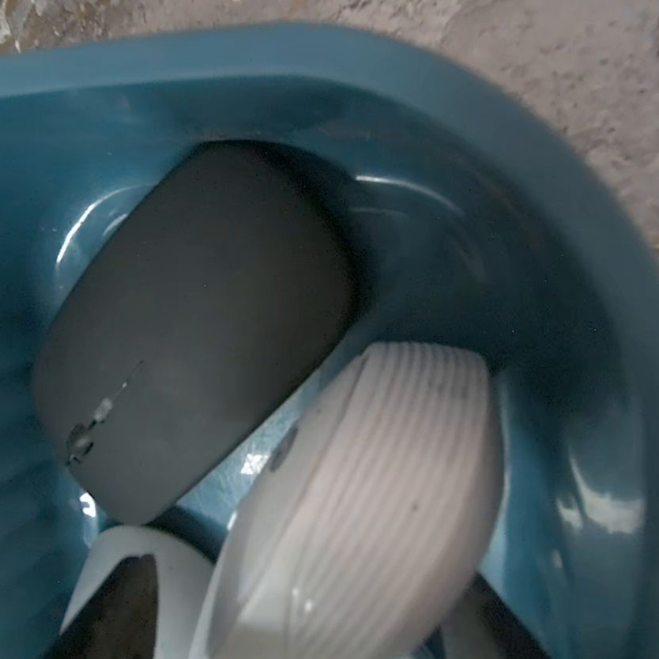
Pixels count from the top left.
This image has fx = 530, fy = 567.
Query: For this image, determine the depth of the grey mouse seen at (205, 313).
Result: 5.0 in, roughly.
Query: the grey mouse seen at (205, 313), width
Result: 2.3 in or so.
